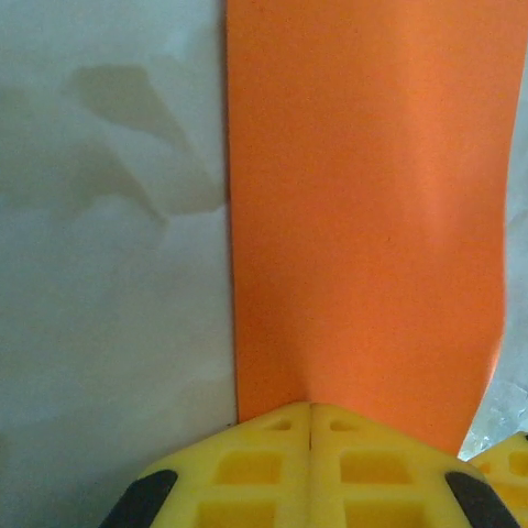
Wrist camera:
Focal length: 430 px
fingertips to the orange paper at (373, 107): 6.7 cm
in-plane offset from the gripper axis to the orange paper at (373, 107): right 1.2 cm; up 6.3 cm
